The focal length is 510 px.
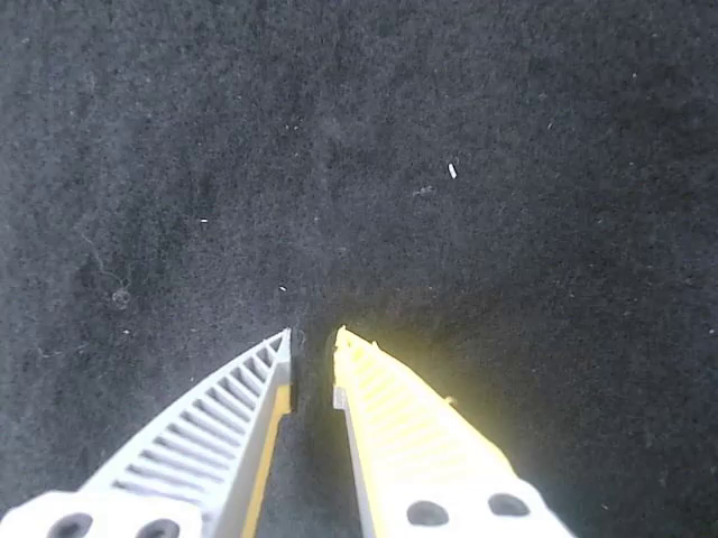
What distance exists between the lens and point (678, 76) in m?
0.120

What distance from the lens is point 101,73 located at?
0.134m

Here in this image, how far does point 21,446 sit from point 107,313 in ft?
0.133

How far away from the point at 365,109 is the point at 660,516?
0.121 m

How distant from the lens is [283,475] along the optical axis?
131 millimetres

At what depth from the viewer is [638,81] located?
0.398 feet

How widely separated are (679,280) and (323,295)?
0.085m

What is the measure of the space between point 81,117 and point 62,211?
0.084 feet

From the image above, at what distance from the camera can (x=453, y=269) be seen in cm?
12.6

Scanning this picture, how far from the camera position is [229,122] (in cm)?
13.1

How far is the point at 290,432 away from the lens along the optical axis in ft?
0.429

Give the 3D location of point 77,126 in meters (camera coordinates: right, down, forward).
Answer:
(-0.075, -0.038, 0.135)

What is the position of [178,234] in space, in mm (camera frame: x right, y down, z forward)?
(-47, -9, 132)

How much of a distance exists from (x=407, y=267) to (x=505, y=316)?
2.7 centimetres

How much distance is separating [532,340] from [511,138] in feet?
0.164

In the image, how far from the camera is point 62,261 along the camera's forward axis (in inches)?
5.33

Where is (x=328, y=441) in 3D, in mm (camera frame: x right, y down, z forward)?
(-8, 44, 130)

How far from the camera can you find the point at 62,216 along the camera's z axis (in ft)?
0.443
